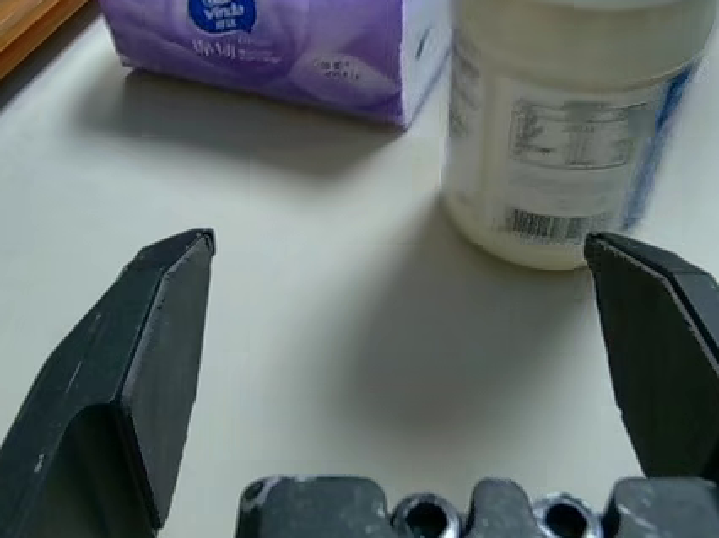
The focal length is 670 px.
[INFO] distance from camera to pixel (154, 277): 8.5 cm
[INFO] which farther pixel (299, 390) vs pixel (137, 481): pixel (299, 390)
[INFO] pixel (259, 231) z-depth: 19.1 cm
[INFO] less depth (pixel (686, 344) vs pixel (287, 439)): pixel (686, 344)
